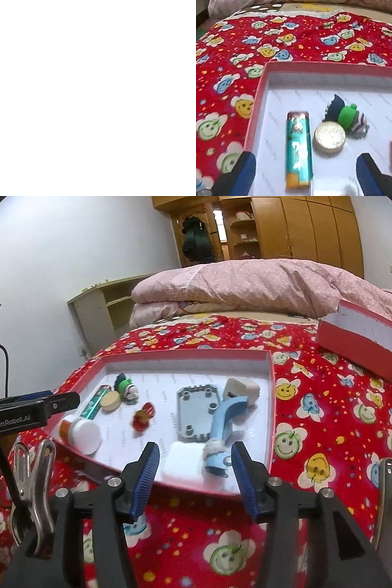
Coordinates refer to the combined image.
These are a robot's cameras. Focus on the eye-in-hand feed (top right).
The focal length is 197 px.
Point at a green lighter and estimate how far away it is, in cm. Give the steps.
Position in the image: (299, 149)
Opposite edges: (285, 150), (311, 150)
Apparent size = 311 - 285 = 26 px
Physical size ≈ 2.4 cm
Distance = focal length × physical size / apparent size = 197 × 2.4 / 26 = 18.2 cm
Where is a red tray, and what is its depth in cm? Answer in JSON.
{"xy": [255, 117], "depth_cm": 18.5}
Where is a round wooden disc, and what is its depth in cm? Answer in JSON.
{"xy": [330, 141], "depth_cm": 18.4}
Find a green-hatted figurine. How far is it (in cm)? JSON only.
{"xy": [346, 117], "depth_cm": 19.3}
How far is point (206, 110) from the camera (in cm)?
21.9
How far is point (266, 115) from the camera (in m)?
0.213
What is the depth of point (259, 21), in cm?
43.5
